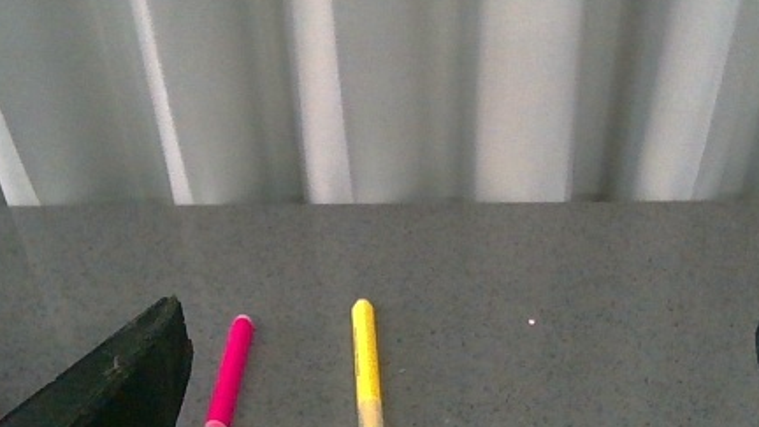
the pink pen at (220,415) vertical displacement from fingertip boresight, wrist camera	Down: 28.2 cm.
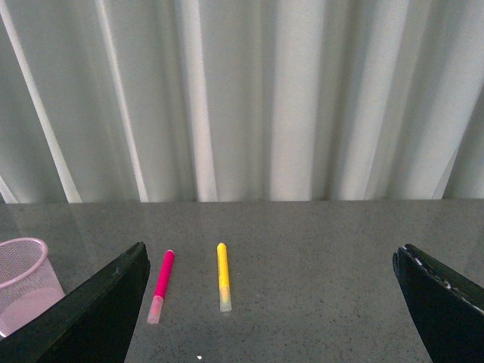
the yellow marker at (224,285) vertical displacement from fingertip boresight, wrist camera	Down: 28.2 cm.
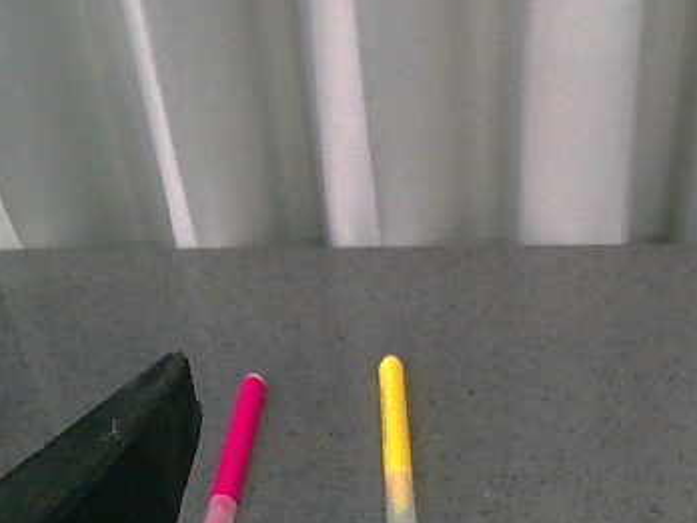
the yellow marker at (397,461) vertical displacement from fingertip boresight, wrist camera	Down: 28.2 cm.
